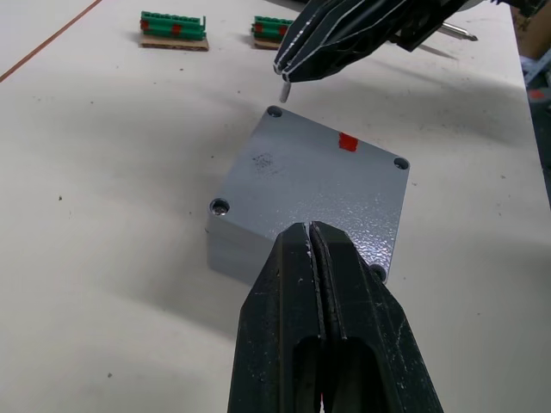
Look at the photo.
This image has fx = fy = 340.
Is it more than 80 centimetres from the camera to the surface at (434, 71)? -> no
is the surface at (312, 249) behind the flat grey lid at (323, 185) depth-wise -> no
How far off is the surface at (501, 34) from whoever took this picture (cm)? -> approx. 39.6 centimetres
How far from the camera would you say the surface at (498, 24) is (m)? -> approx. 0.408 metres
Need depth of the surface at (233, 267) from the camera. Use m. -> approx. 0.159 metres
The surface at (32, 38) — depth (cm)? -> approx. 24.4 centimetres
